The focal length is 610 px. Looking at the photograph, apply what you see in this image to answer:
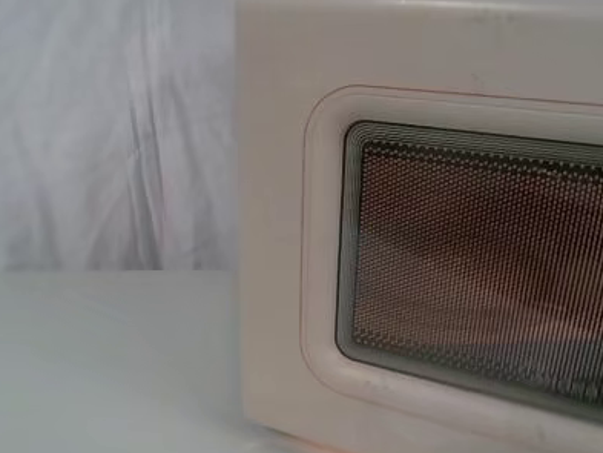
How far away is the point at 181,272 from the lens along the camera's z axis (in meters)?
0.638

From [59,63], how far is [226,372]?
386mm

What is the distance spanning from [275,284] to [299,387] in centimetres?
6.9

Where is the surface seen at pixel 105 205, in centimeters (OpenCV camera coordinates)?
(-21.7, -2.3, 68.8)

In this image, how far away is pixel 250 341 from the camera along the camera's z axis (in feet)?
1.115

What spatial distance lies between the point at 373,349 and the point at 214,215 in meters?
0.397

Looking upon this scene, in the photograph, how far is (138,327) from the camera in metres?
0.520

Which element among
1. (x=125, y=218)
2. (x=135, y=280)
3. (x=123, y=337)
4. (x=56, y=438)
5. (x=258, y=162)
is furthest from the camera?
(x=125, y=218)

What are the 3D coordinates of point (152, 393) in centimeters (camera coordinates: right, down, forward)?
(-10.5, 11.8, 42.6)

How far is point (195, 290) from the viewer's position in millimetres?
594

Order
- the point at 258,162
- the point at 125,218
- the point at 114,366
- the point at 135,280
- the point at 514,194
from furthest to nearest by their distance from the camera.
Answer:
the point at 125,218
the point at 135,280
the point at 114,366
the point at 258,162
the point at 514,194

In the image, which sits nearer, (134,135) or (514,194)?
(514,194)

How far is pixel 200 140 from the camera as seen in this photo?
676 millimetres

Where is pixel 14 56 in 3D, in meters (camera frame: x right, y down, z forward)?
(-0.290, -0.171, 0.639)

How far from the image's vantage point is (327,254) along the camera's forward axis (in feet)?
1.078

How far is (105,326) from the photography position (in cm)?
52.2

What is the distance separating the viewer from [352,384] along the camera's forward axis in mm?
356

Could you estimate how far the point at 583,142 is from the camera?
10.01 inches

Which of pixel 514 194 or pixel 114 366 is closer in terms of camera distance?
pixel 514 194

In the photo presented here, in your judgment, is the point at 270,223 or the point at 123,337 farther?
the point at 123,337

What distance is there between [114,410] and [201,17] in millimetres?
410

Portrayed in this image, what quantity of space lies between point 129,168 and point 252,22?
43.1cm

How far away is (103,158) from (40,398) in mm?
319
